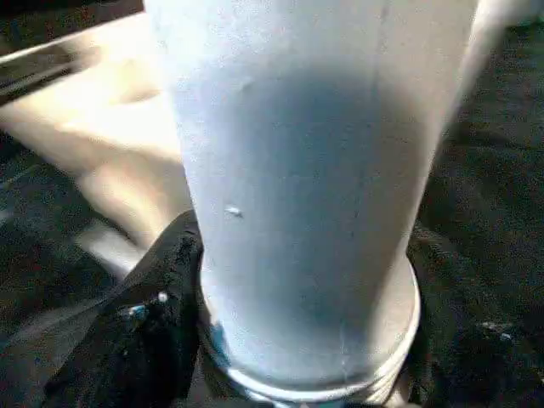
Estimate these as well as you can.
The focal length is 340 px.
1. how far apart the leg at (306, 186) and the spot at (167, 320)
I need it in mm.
That's roughly 41 mm.
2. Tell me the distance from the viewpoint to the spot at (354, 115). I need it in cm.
Depth: 4.4 cm.
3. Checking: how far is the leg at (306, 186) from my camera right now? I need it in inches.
2.0 in or so.
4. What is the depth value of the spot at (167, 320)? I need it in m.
I'd say 0.067 m.
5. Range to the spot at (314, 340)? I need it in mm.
67 mm from the camera.
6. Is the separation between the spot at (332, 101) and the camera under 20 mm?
no
